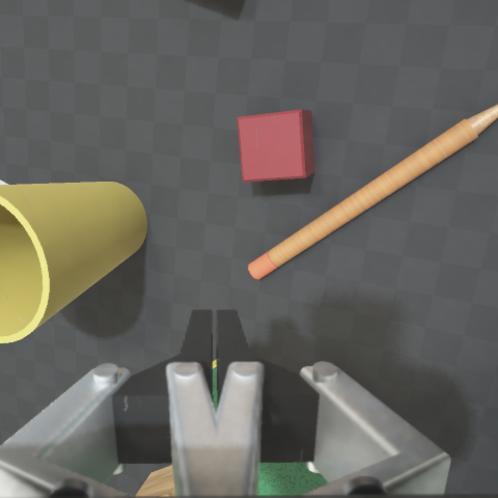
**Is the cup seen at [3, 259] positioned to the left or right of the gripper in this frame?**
left

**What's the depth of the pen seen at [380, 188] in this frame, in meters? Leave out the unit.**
0.219

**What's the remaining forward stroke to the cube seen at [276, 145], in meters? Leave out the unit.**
0.108

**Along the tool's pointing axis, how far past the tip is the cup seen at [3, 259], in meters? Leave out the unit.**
0.117

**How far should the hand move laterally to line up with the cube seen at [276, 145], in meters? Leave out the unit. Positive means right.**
0.028

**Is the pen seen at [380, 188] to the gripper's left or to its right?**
right

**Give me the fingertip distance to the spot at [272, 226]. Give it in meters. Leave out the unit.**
0.139

